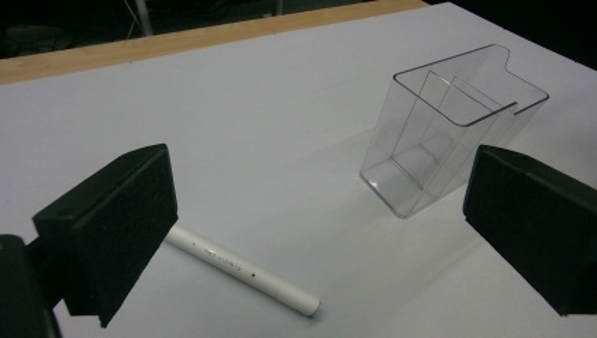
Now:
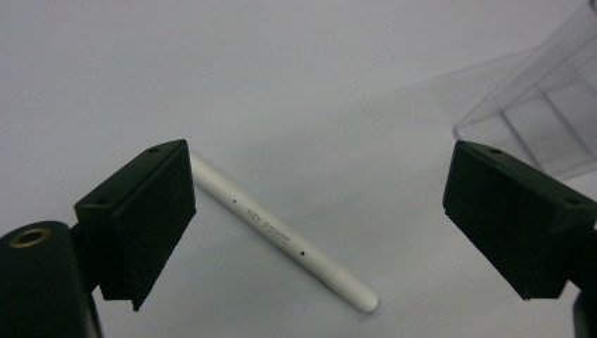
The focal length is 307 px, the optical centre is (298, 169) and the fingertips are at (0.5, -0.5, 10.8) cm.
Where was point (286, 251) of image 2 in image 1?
[239, 277]
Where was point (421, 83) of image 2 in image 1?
[330, 146]
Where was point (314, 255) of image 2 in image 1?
[263, 276]
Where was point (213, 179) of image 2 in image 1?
[175, 231]
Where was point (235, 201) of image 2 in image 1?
[194, 244]
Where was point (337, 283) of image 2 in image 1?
[283, 295]
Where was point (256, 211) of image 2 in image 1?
[212, 250]
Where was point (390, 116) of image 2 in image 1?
[310, 170]
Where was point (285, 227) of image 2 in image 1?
[236, 257]
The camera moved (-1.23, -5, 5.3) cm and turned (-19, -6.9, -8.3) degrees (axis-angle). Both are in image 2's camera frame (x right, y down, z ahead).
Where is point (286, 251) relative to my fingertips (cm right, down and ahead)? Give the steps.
Same point in image 1: (239, 277)
Lens distortion: small
With the camera's turn undone = (239, 277) rotated by (19, 6.9, 8.3) degrees = (272, 164)
Disparity in y = 164 − 251 = -87 px
Pixels from centre = 164 − 169 = -5 px
Depth = (focal length × move down − pixels from centre × move ahead) / disparity = (307 × (-5) − (-5) × 5.3) / (-87) = (-1535 − (-26.5)) / (-87) = -1508.5 / (-87) = 17.3 cm
Right of the camera = (x − centre x) × depth / focal length = (286 − 298) × 17.3 / 307 = -0.7 cm
Down from the camera = (y − centre y) × depth / focal length = (251 − 169) × 17.3 / 307 = 4.6 cm
Offset = (right, down, depth) − fingertips = (-0.7, 4.6, 17.3) − (0.5, -0.5, 10.8) = (-1.2, 5.1, 6.5) cm
If I closed now, would that point be between the fingertips? no
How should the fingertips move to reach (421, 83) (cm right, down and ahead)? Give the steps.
Same point in image 1: (330, 146)
Lens distortion: small
With the camera's turn undone = (330, 146) rotated by (19, 6.9, 8.3) degrees = (384, 44)
Disparity in y = 44 − 83 = -39 px
Pixels from centre = 44 − 169 = -125 px
Depth = (focal length × move down − pixels from centre × move ahead) / disparity = (307 × (-5) − (-125) × 5.3) / (-39) = (-1535 − (-662.5)) / (-39) = -872.5 / (-39) = 22.4 cm
Right of the camera = (x − centre x) × depth / focal length = (421 − 298) × 22.4 / 307 = 9.0 cm
Down from the camera = (y − centre y) × depth / focal length = (83 − 169) × 22.4 / 307 = -6.3 cm
Offset = (right, down, depth) − fingertips = (9.0, -6.3, 22.4) − (0.5, -0.5, 10.8) = (8.5, -5.8, 11.6) cm
If I closed now, would that point be between the fingertips? no
